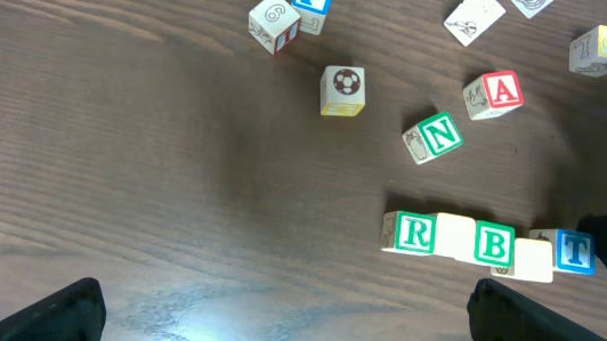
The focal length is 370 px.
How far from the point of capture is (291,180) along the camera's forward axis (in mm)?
296

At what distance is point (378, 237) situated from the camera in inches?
11.73

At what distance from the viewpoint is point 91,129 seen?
0.28m

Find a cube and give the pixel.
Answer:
[500,90]

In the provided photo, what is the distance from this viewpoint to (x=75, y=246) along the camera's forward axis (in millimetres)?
264

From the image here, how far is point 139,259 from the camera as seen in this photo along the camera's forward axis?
10.60 inches

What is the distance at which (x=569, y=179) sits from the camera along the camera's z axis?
331 millimetres

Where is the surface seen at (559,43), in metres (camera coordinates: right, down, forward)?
(0.238, -0.118, 0.356)

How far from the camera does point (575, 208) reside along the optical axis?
32.7 cm

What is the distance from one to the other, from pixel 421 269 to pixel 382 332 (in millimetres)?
57

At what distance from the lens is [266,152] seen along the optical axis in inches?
11.72

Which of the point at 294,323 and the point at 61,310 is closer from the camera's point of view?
the point at 61,310

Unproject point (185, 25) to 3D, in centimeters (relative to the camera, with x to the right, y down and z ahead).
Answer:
(-10.0, -12.3, 30.8)

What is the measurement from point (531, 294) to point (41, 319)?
13.42 inches

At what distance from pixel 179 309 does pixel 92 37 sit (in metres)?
0.23

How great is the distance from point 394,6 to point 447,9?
5.1cm

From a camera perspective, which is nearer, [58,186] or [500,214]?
[58,186]

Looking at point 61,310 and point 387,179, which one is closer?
point 61,310
